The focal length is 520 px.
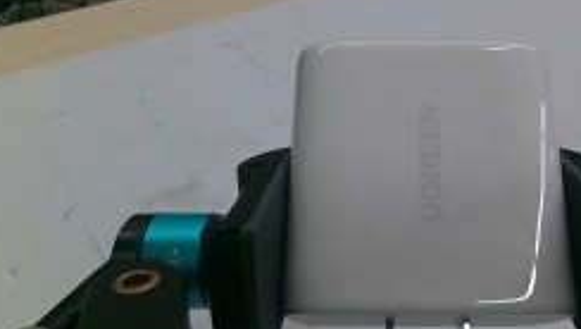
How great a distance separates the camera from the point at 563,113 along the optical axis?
306mm

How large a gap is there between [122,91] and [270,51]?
0.092 m

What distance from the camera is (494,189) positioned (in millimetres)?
88

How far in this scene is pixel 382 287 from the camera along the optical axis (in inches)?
3.39

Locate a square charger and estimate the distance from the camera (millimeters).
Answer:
[417, 184], 91 millimeters

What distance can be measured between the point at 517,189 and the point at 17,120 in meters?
0.282

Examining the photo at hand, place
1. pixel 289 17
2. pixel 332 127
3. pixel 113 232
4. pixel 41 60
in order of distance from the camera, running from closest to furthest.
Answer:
1. pixel 332 127
2. pixel 113 232
3. pixel 41 60
4. pixel 289 17

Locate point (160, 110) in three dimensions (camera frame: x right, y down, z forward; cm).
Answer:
(-7.0, -3.0, 30.5)

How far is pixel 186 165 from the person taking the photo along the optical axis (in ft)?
0.913

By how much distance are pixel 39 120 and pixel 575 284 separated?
0.939ft

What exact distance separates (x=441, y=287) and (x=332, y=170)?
2.8 centimetres

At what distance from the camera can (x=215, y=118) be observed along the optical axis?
0.990 feet

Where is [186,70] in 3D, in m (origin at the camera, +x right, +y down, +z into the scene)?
(-0.061, -0.056, 0.328)

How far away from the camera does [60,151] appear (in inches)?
11.23

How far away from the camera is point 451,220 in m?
0.087

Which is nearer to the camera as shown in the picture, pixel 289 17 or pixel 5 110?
pixel 5 110

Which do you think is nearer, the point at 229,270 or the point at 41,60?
the point at 229,270

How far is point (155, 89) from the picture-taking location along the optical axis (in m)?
0.317
